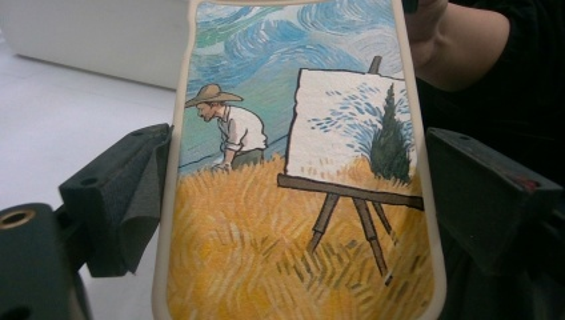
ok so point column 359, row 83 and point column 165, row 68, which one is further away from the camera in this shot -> Point column 165, row 68.
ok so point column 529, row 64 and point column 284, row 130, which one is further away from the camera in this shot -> Point column 529, row 64.
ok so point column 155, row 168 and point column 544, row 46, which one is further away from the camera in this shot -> Point column 544, row 46.
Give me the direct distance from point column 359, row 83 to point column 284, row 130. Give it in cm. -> Approx. 3.1 centimeters.
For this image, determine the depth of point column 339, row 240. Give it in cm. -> Approx. 8.1 centimeters.
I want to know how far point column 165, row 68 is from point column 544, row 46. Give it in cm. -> Approx. 37.0 centimeters.
